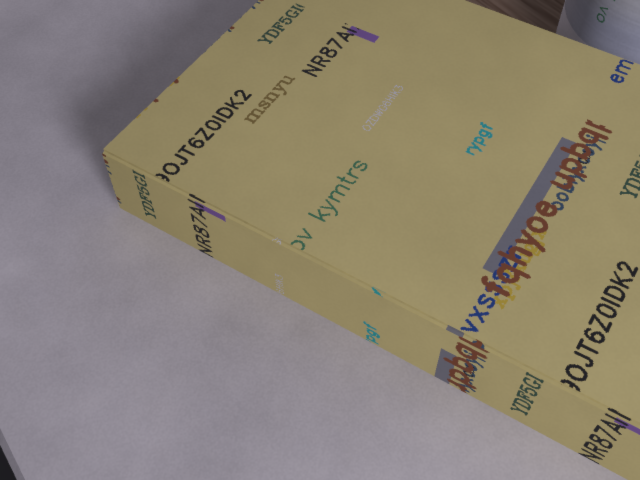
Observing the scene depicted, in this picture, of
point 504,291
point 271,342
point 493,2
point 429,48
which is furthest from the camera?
point 493,2

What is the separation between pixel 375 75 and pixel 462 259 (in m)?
0.074

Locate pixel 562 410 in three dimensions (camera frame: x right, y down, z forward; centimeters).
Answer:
(6.1, 4.3, 20.2)

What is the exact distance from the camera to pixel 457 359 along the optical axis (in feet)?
0.698

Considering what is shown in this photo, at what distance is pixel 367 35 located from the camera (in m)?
0.270

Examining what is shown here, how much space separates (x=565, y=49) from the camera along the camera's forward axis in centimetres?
26.5

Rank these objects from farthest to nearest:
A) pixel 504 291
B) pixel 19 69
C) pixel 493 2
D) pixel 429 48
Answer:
pixel 493 2 → pixel 19 69 → pixel 429 48 → pixel 504 291

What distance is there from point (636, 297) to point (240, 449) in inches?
4.36

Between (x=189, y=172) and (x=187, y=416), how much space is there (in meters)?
0.069

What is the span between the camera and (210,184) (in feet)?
0.762

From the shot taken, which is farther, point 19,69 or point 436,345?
point 19,69

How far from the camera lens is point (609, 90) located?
0.254 m

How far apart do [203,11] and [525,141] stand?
0.147m

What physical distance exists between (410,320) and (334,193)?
0.044 metres

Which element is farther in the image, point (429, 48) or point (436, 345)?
point (429, 48)

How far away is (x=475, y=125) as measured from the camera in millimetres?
246

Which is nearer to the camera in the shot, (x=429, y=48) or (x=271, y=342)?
(x=271, y=342)

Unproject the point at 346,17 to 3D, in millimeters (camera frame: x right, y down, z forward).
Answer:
(9, -76, 276)

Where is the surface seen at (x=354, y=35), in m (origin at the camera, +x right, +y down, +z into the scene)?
(0.012, -0.068, 0.270)

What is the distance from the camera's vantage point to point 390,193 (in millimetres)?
230

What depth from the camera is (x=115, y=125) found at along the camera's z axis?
28.4cm

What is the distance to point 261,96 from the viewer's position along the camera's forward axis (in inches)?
9.97

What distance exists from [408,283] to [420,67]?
3.28 inches
